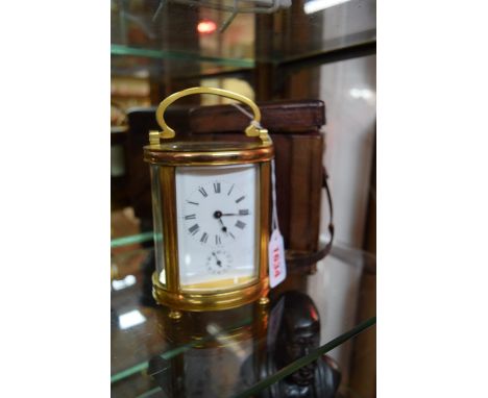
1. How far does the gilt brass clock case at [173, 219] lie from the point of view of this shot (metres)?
0.328 metres from the camera.
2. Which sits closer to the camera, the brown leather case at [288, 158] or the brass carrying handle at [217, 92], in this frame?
The brass carrying handle is nearer the lens.
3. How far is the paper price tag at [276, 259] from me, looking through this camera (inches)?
I'd say 14.7 inches.
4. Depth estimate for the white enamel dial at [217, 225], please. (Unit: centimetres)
About 34.0 centimetres.
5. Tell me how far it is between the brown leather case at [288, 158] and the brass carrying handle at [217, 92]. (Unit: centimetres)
~9.4 centimetres
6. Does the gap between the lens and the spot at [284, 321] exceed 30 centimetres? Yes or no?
Yes.
